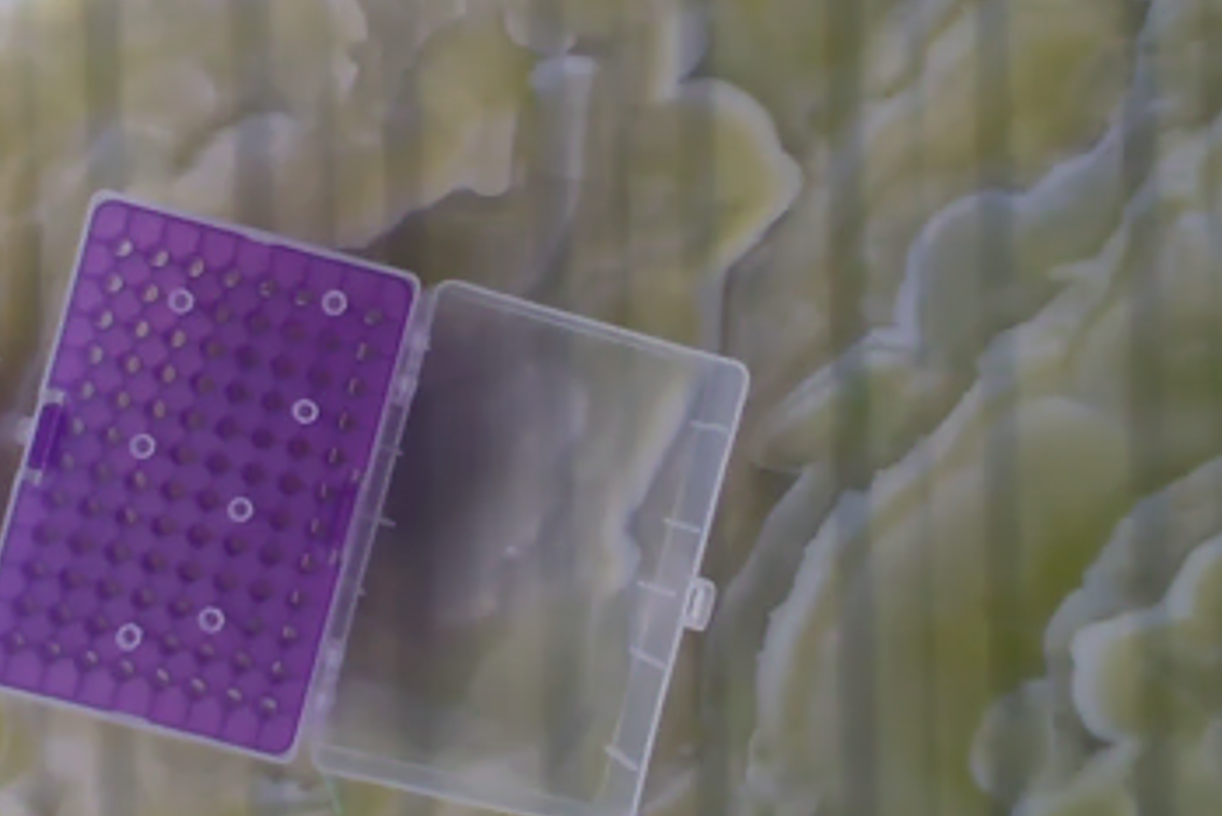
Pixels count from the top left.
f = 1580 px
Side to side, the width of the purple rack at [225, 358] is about 7.9 cm.
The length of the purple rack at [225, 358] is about 11.9 cm.
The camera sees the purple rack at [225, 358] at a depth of 37.8 cm.
